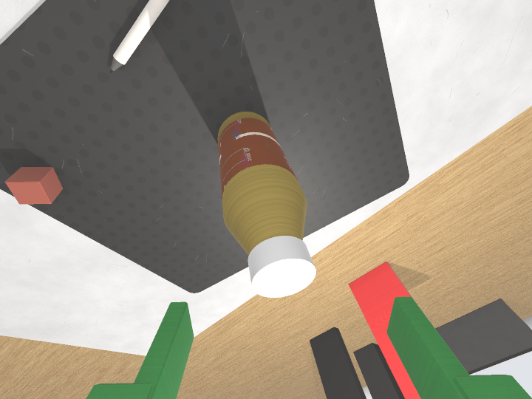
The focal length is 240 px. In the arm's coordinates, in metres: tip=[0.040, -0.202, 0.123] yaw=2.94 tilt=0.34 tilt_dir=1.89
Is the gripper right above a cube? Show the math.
Cube: at (35, 185)
Where the gripper would land: (273, 252)
Gap right in the picture ~ -0.170 m
Gap up in the picture ~ 0.008 m
Picture right, in the arm's axes = (cos(yaw), sin(yaw)) = (cos(2.94), sin(2.94)) = (-0.980, 0.200)
Picture up, in the arm's axes = (-sin(yaw), cos(yaw)) = (-0.200, -0.980)
Move = gap right * picture right + gap up * picture up = -0.170 * (-0.980, 0.200) + 0.008 * (-0.200, -0.980) = (0.165, -0.042) m
New position = tip + move = (0.040, -0.202) + (0.165, -0.042) = (0.205, -0.244) m
Distance to move = sqrt(0.165**2 + (-0.042)**2) = 0.170 m
Lined up (within 0.02 m)? 0.170 >= 0.02, so no
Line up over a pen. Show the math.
Pen: at (137, 32)
Where the gripper would land: (273, 252)
Gap right in the picture ~ -0.066 m
Gap up in the picture ~ 0.103 m
Picture right, in the arm's axes = (cos(yaw), sin(yaw)) = (cos(2.94), sin(2.94)) = (-0.980, 0.200)
Picture up, in the arm's axes = (-sin(yaw), cos(yaw)) = (-0.200, -0.980)
Move = gap right * picture right + gap up * picture up = -0.066 * (-0.980, 0.200) + 0.103 * (-0.200, -0.980) = (0.044, -0.114) m
New position = tip + move = (0.040, -0.202) + (0.044, -0.114) = (0.084, -0.316) m
Distance to move = sqrt(0.044**2 + (-0.114)**2) = 0.122 m
Lined up before the move (within 0.02 m)? 0.122 >= 0.02, so no
